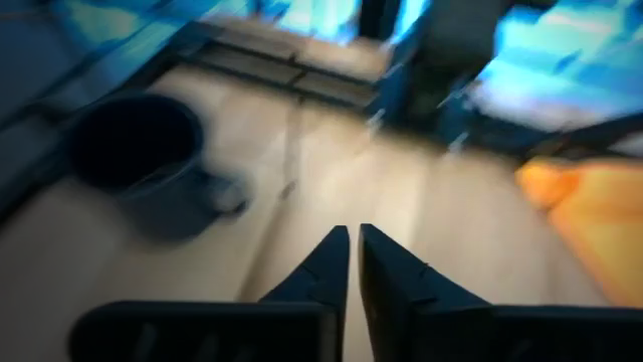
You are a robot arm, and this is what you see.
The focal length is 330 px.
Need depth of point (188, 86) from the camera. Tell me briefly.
The camera sees point (188, 86) at a depth of 460 millimetres.
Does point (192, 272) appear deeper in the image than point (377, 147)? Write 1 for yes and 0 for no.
0
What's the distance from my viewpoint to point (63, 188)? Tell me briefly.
Point (63, 188) has a depth from the camera of 303 millimetres.
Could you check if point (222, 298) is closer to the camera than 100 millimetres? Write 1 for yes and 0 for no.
0
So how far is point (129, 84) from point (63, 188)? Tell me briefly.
The real-world distance between point (129, 84) and point (63, 188) is approximately 185 millimetres.
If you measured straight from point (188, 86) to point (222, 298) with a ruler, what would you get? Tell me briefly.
The vector from point (188, 86) to point (222, 298) has a length of 328 millimetres.
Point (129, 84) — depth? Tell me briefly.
Point (129, 84) appears at a camera distance of 428 millimetres.
